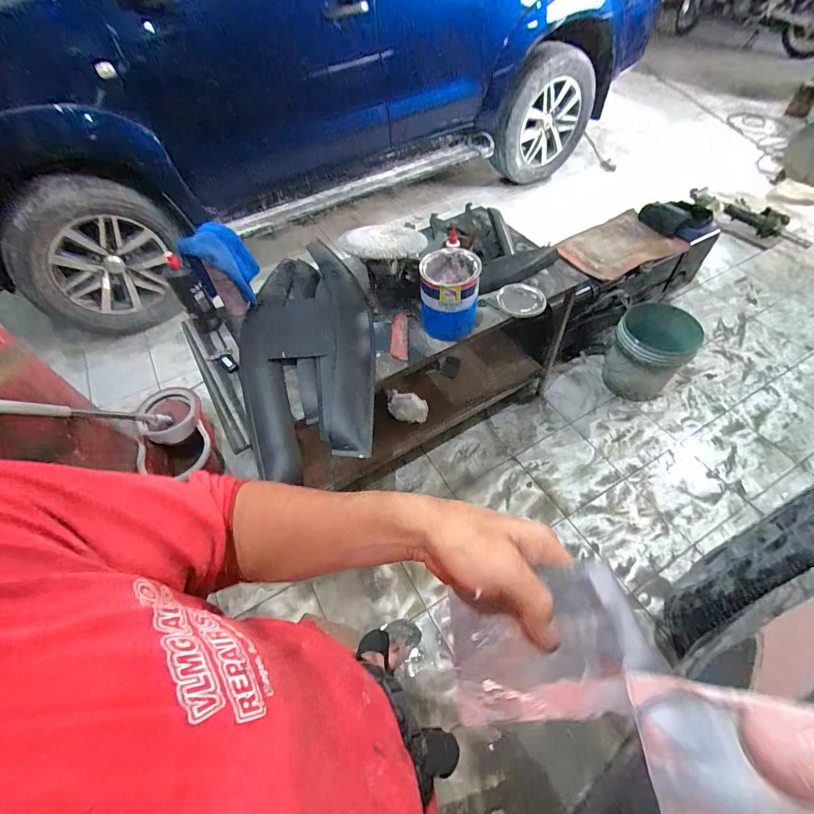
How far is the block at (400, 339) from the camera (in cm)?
121.9
